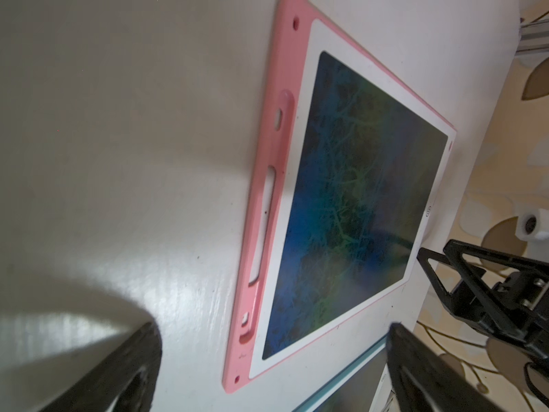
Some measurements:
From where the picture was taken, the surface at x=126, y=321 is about 8.9 cm away.
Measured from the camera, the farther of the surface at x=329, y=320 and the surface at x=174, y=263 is the surface at x=329, y=320.
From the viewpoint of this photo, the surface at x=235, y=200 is 10.5 cm away.
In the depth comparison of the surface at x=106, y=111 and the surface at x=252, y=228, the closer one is the surface at x=106, y=111.
